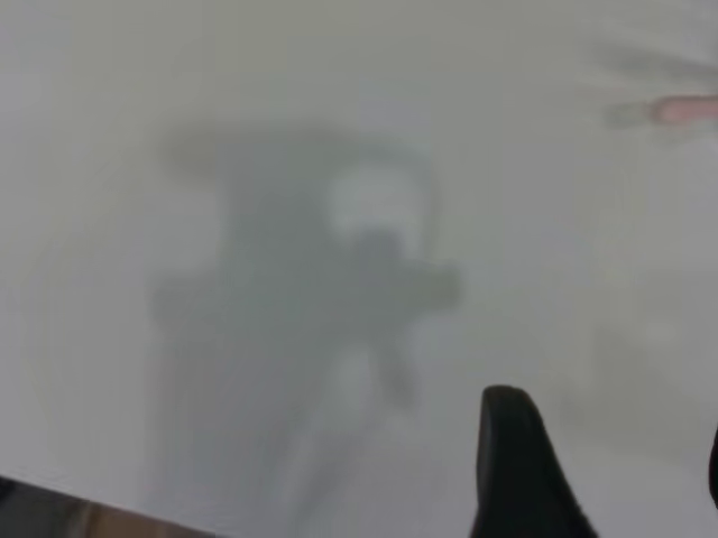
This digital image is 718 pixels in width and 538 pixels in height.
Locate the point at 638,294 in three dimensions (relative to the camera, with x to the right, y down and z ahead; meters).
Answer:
(0.152, 0.010, 0.386)

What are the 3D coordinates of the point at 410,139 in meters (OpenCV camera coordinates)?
(0.023, -0.074, 0.368)

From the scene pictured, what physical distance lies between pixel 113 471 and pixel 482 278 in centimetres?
22.3

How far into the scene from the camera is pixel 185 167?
0.359 metres

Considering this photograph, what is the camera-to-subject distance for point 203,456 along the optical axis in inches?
14.64

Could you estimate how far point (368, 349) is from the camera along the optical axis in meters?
0.375

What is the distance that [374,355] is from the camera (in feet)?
1.231

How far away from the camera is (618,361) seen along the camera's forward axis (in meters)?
0.388

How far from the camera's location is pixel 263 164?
14.25 inches

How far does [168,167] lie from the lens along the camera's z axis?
0.358m

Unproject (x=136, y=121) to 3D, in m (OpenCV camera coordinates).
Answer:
(-0.118, -0.080, 0.355)

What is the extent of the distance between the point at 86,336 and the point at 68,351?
0.012 m

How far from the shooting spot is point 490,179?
374 mm

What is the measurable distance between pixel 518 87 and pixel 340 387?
0.189 m

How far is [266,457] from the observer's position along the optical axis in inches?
14.77

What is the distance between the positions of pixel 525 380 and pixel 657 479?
98 mm

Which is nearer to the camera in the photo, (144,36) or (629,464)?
(144,36)

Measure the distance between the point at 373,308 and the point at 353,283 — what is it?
0.018 meters

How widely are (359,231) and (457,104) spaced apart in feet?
0.281
